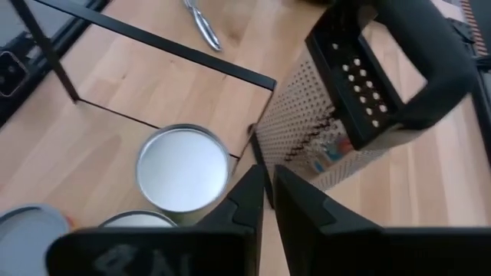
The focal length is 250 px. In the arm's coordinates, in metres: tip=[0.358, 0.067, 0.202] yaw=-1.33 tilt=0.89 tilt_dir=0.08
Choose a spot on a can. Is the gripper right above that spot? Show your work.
Can: pixel (182, 169)
Spot straight below the gripper: (219, 242)
Offset right in the image ≈ -0.043 m
Offset up in the image ≈ 0.030 m
Image right, in the arm's axes = (cos(yaw), sin(yaw)) = (cos(-1.33), sin(-1.33)) = (0.238, -0.971)
Image up, in the arm's axes = (-sin(yaw), cos(yaw)) = (0.971, 0.238)
Move = offset right × image right + offset up × image up = -0.043 × (0.238, -0.971) + 0.030 × (0.971, 0.238) = (0.019, 0.049) m
Target = tip + move = (0.358, 0.067) + (0.019, 0.049) = (0.377, 0.116) m
Distance to move = √(0.019² + 0.049²) = 0.053 m
Lined up (within 0.02 m)? 0.053 ≥ 0.02, so no
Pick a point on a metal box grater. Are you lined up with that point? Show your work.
Metal box grater: pixel (338, 117)
Spot straight below the gripper: (219, 242)
Offset right in the image ≈ 0.071 m
Offset up in the image ≈ 0.072 m
Image right, in the arm's axes = (cos(yaw), sin(yaw)) = (cos(-1.33), sin(-1.33)) = (0.238, -0.971)
Image up, in the arm's axes = (-sin(yaw), cos(yaw)) = (0.971, 0.238)
Move = offset right × image right + offset up × image up = 0.071 × (0.238, -0.971) + 0.072 × (0.971, 0.238) = (0.087, -0.052) m
Target = tip + move = (0.358, 0.067) + (0.087, -0.052) = (0.445, 0.015) m
Distance to move = √(0.087² + (-0.052)²) = 0.101 m
Lined up (within 0.02 m)? 0.101 ≥ 0.02, so no
